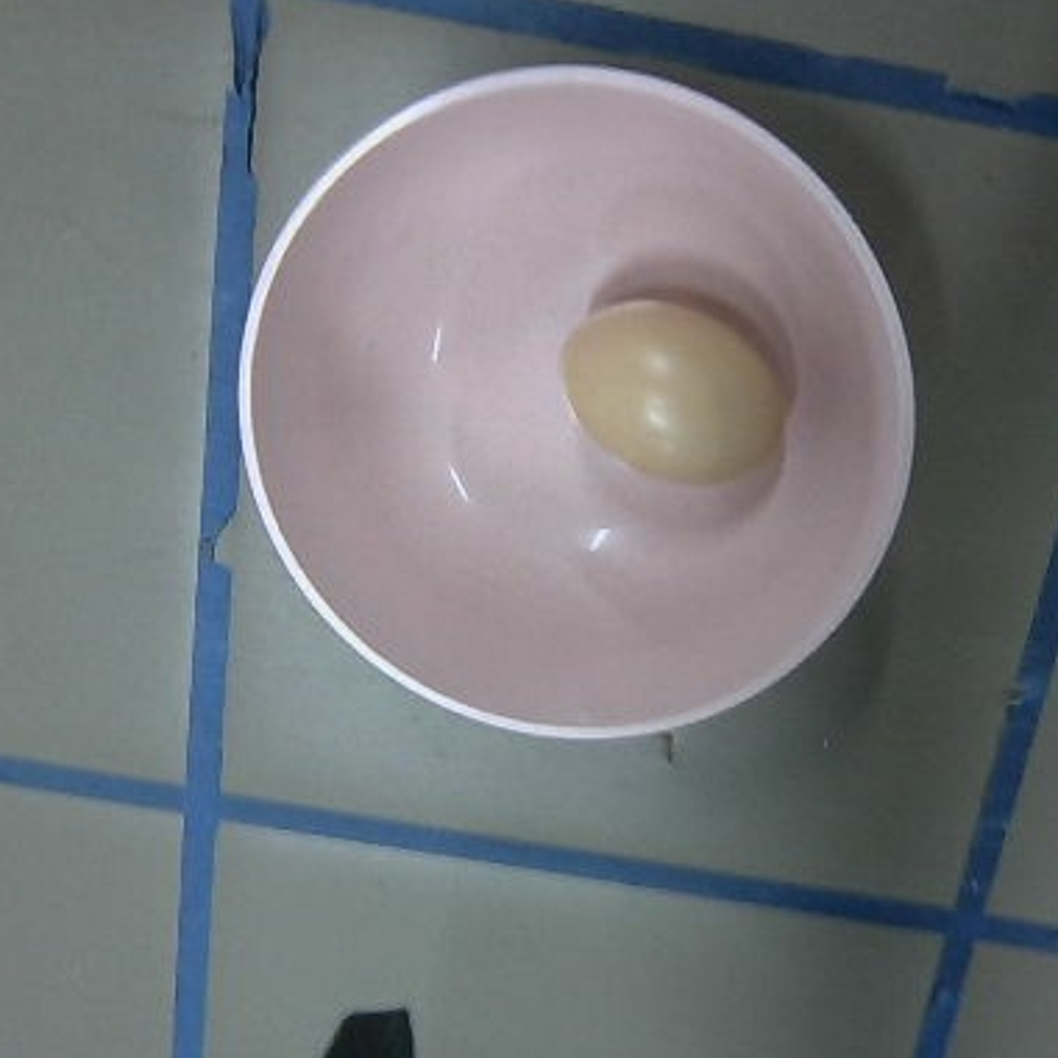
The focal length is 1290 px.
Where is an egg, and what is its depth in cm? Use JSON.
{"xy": [675, 393], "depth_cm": 31.5}
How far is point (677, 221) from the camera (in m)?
0.322
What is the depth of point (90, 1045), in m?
0.429
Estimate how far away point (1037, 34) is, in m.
0.322
